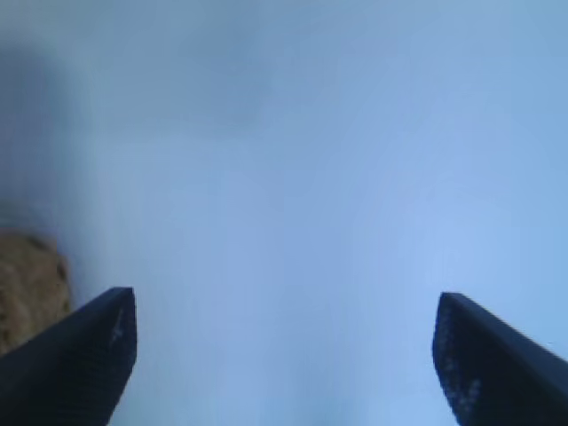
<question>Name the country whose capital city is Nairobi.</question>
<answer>Kenya</answer>
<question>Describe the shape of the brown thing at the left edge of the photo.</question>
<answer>The part of it that's in view has a rounded, uneven outline.</answer>
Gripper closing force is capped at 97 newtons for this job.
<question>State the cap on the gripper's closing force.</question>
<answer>The gripper's closing force is capped at 97 newtons.</answer>
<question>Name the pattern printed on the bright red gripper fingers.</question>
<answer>The gripper fingers are dark, not red, and show no pattern.</answer>
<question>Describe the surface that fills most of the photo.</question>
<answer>It is a plain, smooth-looking, pale bluish surface that appears blurry.</answer>
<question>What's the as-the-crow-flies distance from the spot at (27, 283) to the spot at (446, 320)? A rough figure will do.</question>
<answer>0.20 m.</answer>
